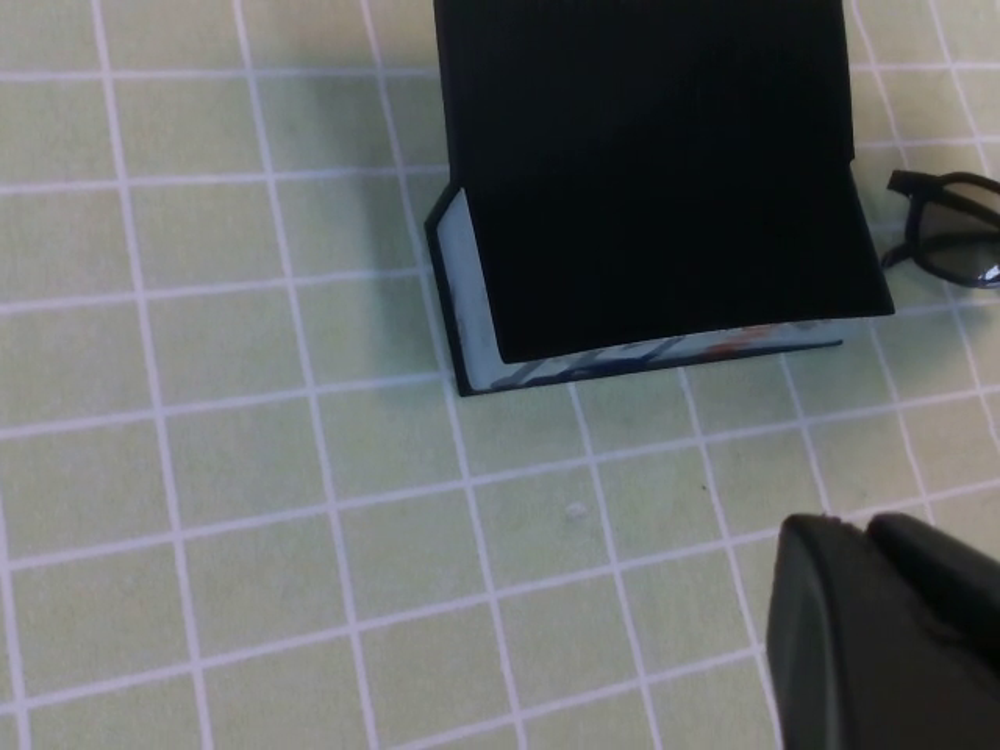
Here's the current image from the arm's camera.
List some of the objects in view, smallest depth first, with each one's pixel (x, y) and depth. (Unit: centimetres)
1. black box: [636, 185]; 33.3 cm
2. black eyeglasses: [952, 233]; 41.2 cm

